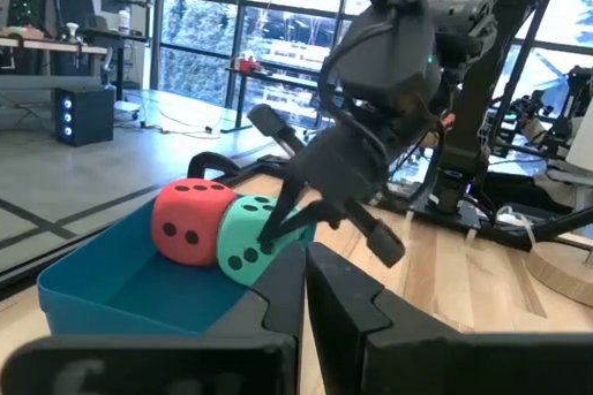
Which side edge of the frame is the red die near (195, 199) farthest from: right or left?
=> right
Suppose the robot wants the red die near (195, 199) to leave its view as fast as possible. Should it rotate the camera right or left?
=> right
